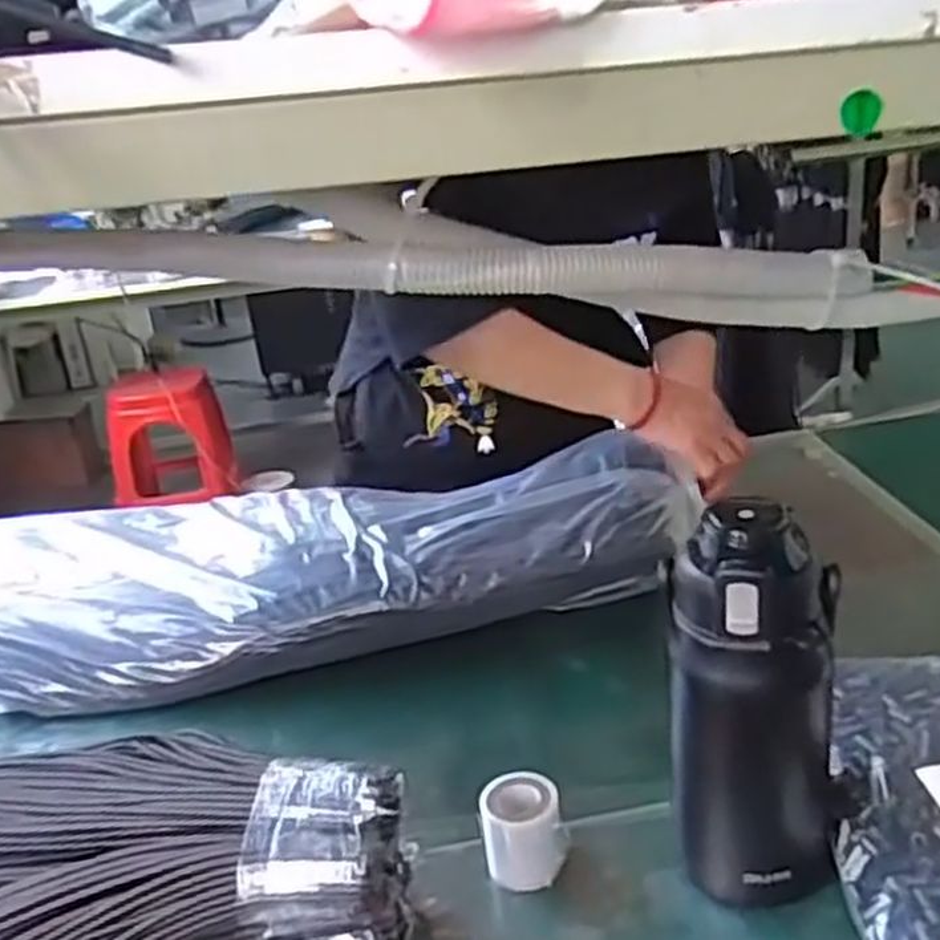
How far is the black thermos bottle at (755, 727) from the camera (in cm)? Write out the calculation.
Edges: (749, 497), (755, 908)
True size ~ 23.3 cm
Size in pixels = sqrt((755 - 749)**2 + (908 - 497)**2) = 411 px
Focal length ~ 980 px
Depth = focal length * true size / size in pixels = 980 * 23.3 / 411 = 55.6 cm
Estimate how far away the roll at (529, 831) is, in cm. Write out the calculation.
Edges: (523, 770), (523, 892)
True size ~ 7.6 cm
Size in pixels = 892 - 770 = 122 px
Depth = focal length * true size / size in pixels = 980 * 7.6 / 122 = 61.0 cm
